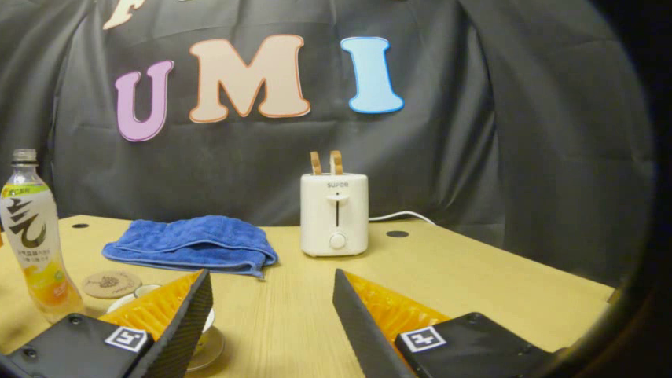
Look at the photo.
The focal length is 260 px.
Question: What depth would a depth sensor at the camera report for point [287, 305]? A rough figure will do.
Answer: around 12 in

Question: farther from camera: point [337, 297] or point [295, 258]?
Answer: point [295, 258]

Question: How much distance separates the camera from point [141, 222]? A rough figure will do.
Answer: around 19 in

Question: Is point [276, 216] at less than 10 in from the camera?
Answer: no

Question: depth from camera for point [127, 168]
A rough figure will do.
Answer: around 27 in

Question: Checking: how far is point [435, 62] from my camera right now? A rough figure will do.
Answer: around 29 in

